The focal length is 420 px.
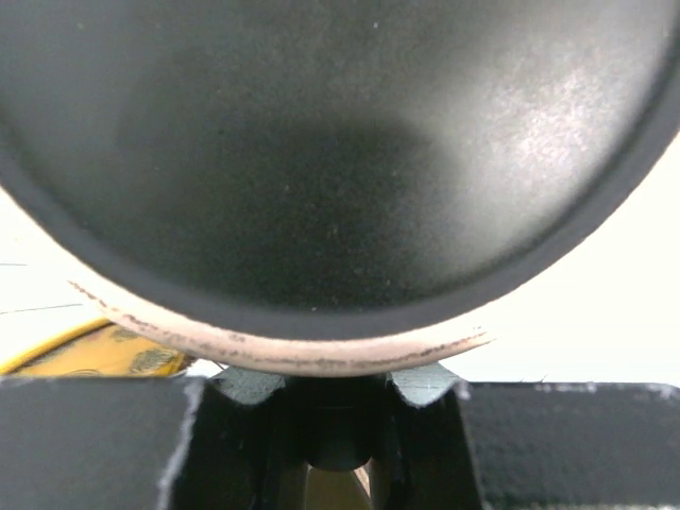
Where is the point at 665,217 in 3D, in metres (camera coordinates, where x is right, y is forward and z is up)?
(0.204, 0.261, 0.026)

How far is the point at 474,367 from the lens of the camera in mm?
261

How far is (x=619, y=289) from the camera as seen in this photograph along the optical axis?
263 millimetres

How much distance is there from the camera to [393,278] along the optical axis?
0.177 ft

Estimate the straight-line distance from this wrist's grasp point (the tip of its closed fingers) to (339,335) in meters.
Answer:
0.097

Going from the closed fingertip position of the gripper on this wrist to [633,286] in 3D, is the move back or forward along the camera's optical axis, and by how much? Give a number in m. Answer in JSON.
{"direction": "forward", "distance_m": 0.114}

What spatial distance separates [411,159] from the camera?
0.052 m

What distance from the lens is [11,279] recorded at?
233 mm

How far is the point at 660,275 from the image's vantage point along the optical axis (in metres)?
0.264

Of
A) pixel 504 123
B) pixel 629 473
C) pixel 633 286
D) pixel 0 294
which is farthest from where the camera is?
pixel 633 286

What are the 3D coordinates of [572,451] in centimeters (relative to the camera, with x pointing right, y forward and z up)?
(1.7, 3.1, -1.5)

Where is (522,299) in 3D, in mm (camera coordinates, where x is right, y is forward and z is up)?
(22, 52, -5)

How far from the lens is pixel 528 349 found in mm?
262

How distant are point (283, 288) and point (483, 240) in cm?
2.7

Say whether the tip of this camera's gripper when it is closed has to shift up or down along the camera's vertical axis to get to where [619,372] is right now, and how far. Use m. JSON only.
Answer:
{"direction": "down", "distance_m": 0.057}

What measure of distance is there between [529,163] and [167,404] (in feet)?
0.159

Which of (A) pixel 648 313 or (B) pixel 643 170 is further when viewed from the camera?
(A) pixel 648 313

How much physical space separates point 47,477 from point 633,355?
1.051 feet

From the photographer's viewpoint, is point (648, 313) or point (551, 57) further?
point (648, 313)

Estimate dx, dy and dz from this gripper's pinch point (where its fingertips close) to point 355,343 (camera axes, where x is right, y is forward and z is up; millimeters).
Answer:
(3, -96, 7)

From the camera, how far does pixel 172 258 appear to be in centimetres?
5.4

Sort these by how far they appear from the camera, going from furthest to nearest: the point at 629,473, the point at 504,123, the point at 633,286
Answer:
the point at 633,286
the point at 504,123
the point at 629,473

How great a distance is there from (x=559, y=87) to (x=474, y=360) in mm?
233

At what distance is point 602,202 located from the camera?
52 mm

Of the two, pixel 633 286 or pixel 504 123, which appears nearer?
pixel 504 123

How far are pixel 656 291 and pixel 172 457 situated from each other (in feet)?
1.039
